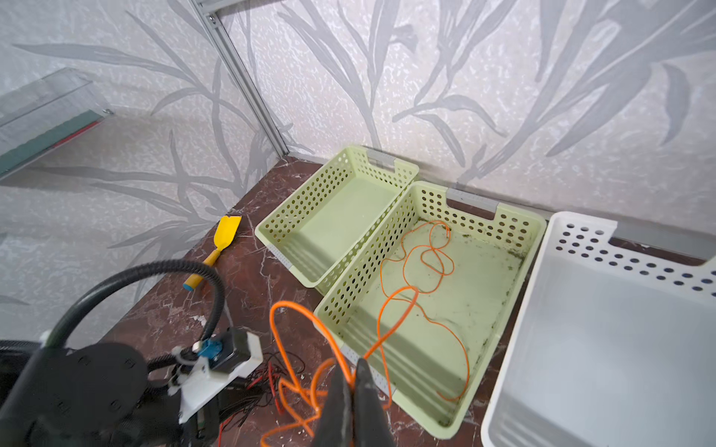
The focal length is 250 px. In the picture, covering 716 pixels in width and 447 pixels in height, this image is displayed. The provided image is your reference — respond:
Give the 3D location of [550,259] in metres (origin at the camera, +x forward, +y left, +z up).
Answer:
(0.382, -0.307, -0.048)

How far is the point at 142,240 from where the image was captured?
0.648 metres

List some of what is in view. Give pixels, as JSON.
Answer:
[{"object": "orange cable", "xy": [289, 307]}]

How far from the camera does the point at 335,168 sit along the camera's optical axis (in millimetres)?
600

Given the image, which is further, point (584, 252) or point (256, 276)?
point (256, 276)

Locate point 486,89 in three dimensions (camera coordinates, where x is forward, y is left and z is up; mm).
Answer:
(390, -213, 197)

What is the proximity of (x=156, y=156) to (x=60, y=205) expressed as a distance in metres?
0.199

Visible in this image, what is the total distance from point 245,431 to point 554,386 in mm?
422

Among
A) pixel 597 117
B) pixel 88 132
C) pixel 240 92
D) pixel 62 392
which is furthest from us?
pixel 240 92

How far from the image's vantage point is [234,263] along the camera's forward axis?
1.963 ft

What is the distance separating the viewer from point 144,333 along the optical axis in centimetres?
55.0

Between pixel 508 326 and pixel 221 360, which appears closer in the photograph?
pixel 221 360

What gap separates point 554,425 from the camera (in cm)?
28.2

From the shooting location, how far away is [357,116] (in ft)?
1.906

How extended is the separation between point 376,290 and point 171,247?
0.606 meters

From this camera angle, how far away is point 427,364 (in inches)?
13.92

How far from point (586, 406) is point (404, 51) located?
1.690 feet

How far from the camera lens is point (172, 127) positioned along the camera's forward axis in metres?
0.631
